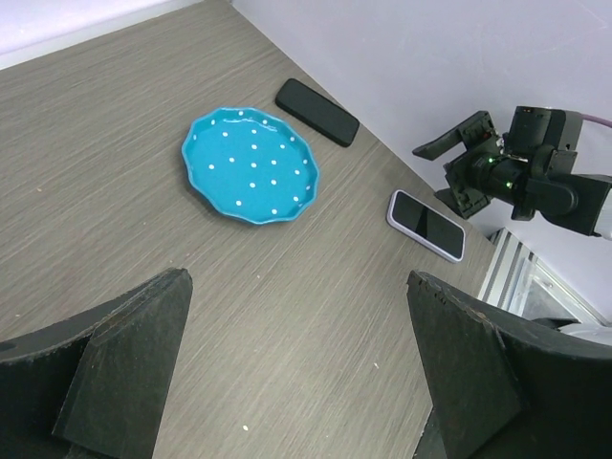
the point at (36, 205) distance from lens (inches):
16
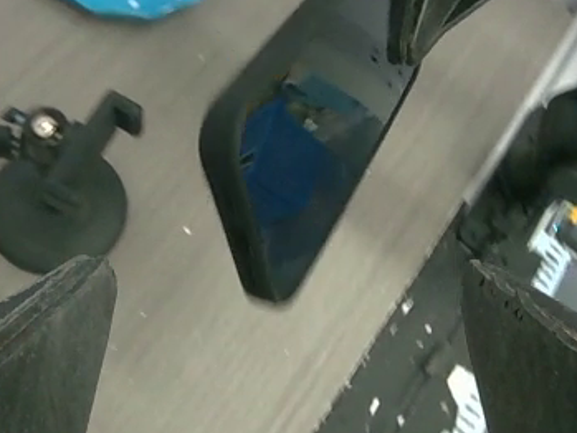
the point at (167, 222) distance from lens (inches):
22
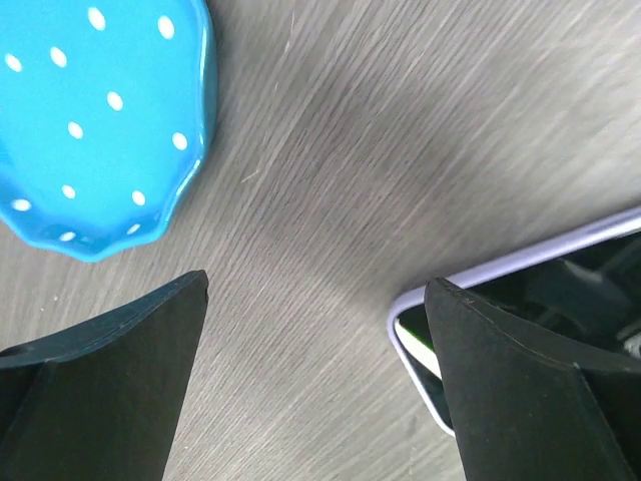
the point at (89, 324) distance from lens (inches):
4
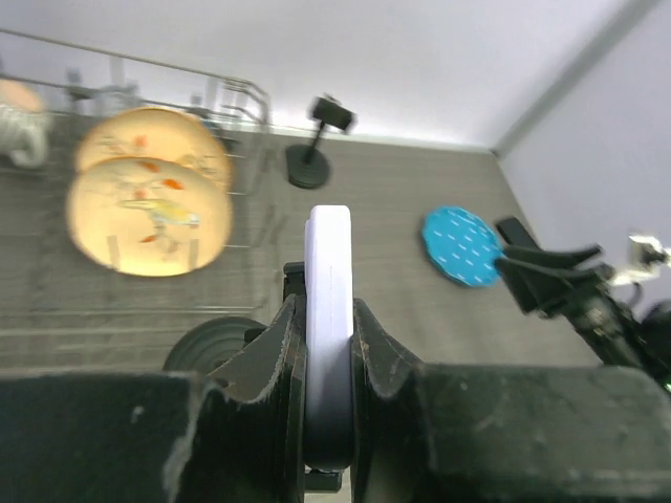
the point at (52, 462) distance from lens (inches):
1
